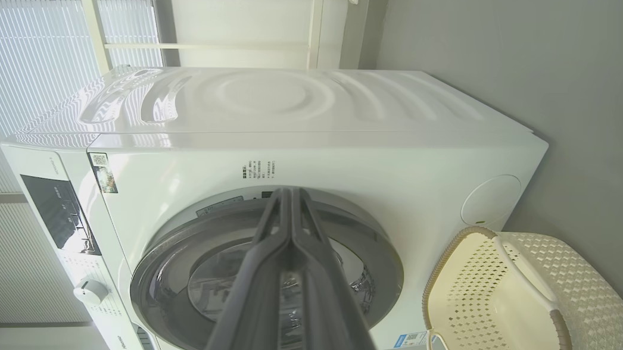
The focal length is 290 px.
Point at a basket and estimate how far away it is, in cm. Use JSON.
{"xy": [522, 306], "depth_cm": 52.3}
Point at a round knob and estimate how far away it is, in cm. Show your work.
Pixel: (90, 291)
Opposite edges: (77, 284), (103, 299)
Size in the image = sqrt((103 - 77)**2 + (299 - 284)**2) = 30 px
Actual size ~ 5.3 cm
Distance from the camera = focal length * actual size / size in the image = 290 * 5.3 / 30 = 51.2 cm
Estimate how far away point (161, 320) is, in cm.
53.3
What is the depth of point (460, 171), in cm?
45.3
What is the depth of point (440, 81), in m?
0.727
